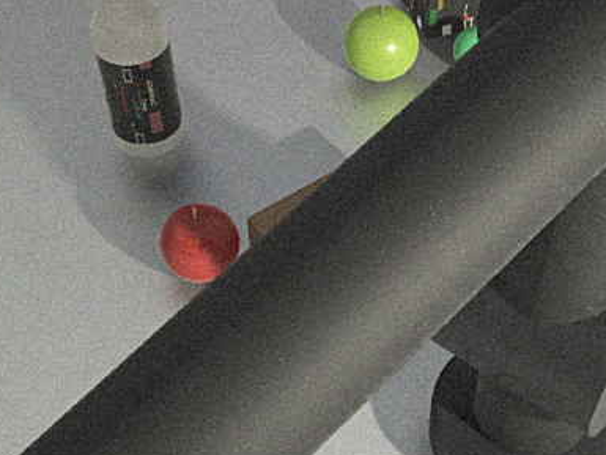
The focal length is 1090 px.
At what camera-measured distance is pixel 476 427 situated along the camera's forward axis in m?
0.70

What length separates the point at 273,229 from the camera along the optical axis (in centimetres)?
43.7

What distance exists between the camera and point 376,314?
0.41 meters

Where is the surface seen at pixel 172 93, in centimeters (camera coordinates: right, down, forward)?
(-10.6, -10.9, 90.1)

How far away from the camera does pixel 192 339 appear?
0.40 meters

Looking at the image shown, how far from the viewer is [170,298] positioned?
828 millimetres

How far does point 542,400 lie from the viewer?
0.61 metres

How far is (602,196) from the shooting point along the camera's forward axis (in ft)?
1.69

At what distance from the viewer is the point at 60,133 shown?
0.95 metres

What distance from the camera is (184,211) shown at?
2.665 feet
